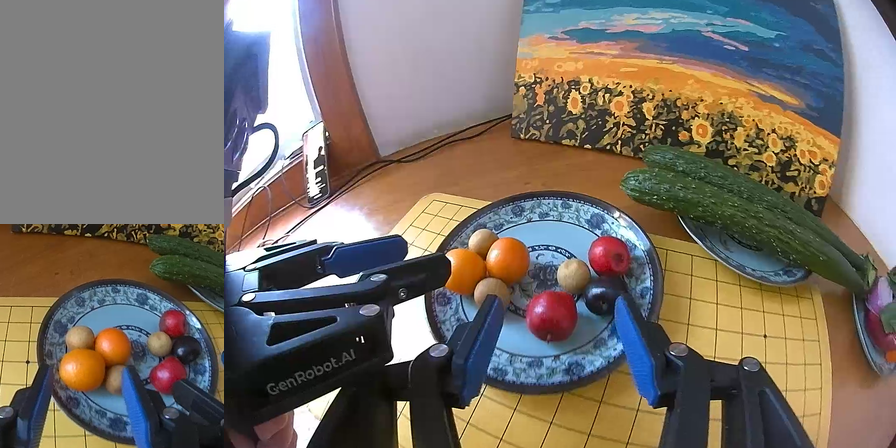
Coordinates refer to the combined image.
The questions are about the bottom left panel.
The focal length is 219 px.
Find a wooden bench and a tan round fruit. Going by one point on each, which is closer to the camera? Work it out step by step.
Wooden bench: at (9, 263), depth ≈ 28.2 cm
Tan round fruit: at (80, 338), depth ≈ 17.5 cm
Compare the depths: 17.5 < 28.2
Closer: tan round fruit
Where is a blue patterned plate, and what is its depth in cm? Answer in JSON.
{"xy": [148, 299], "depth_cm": 24.2}
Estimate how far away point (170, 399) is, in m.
0.171
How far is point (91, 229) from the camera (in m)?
0.333
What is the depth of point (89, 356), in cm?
15.9
